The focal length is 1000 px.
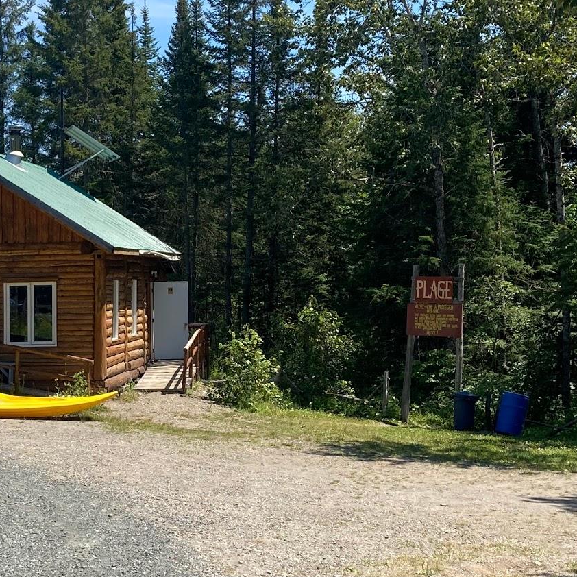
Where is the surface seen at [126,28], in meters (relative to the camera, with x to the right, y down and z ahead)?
(-8.33, -13.40, 50.53)

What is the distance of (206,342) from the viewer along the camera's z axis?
93.8 feet

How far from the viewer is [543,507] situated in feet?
39.9

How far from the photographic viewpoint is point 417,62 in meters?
29.7

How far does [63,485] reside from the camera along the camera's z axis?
1142 centimetres

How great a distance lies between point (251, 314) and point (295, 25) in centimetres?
1142

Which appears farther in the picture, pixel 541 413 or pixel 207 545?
pixel 541 413

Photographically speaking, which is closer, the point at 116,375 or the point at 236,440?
the point at 236,440

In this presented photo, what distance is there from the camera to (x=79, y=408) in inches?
719

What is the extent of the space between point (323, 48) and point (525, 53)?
8.13 meters

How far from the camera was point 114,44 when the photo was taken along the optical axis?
152 ft

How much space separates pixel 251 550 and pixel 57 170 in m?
34.7

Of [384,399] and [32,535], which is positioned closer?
[32,535]

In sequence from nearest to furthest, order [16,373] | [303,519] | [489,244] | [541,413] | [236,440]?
[303,519], [236,440], [16,373], [541,413], [489,244]

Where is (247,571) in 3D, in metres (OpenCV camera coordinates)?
(-0.34, 2.29, 8.10)

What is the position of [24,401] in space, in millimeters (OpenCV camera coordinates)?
(-4933, 2111, 18271)

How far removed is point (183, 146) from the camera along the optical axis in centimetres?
3873

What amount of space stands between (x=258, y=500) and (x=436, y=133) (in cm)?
1837

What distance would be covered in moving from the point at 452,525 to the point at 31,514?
4.31 m

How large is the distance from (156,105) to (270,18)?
828 centimetres

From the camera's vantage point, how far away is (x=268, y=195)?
35437mm

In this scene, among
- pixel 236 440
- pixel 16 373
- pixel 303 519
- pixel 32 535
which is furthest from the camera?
pixel 16 373

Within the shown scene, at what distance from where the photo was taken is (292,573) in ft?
26.7
